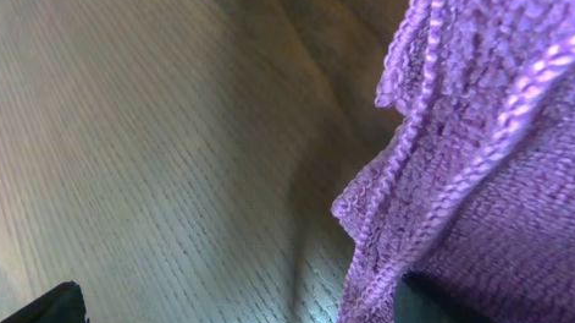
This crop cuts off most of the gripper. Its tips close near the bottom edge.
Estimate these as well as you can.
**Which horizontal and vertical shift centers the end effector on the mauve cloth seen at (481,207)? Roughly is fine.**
right 2 in / up 1 in

